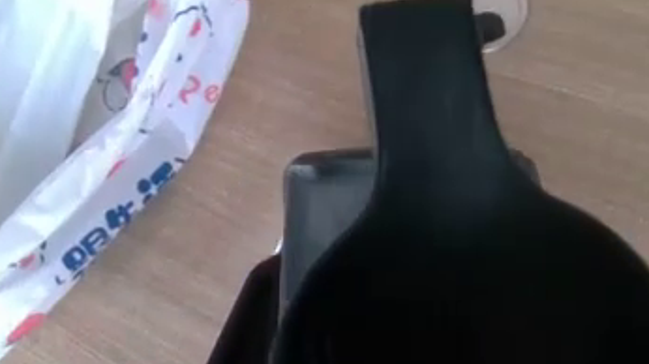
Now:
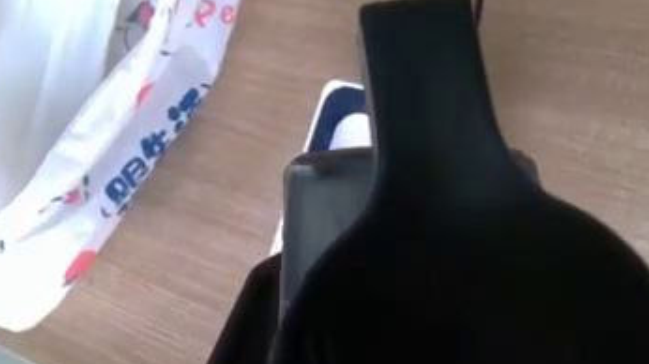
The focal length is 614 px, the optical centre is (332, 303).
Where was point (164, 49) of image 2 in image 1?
[142, 127]
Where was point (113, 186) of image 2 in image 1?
[71, 255]
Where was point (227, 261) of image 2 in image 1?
[181, 342]
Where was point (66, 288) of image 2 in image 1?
[9, 346]
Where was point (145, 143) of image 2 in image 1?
[110, 214]
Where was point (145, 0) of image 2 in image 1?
[130, 58]
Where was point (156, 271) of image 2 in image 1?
[106, 340]
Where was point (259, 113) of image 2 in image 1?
[232, 193]
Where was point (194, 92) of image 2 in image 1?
[167, 166]
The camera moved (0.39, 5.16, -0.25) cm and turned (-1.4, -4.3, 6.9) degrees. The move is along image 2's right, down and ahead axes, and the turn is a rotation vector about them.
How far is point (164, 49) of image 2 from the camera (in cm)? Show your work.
In image 1: (142, 127)
Lens distortion: small
Corrected for the turn = (142, 127) rotated by (1.4, 4.3, -6.9) degrees = (170, 136)
Shift in y = 136 - 49 = 87 px
Pixels from centre = 136 - 303 = -167 px
Depth = (focal length * move down - pixels from centre * move ahead) / shift = (614 * 5.16 - (-167) * (-0.25)) / 87 = (3168.24 - 41.75) / 87 = 3126.49 / 87 = 35.9 cm
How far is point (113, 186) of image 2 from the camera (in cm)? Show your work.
In image 1: (71, 255)
Lens distortion: small
Corrected for the turn = (71, 255) rotated by (1.4, 4.3, -6.9) degrees = (119, 270)
Shift in y = 270 - 186 = 84 px
Pixels from centre = 270 - 303 = -33 px
Depth = (focal length * move down - pixels from centre * move ahead) / shift = (614 * 5.16 - (-33) * (-0.25)) / 84 = (3168.24 - 8.25) / 84 = 3159.99 / 84 = 37.6 cm
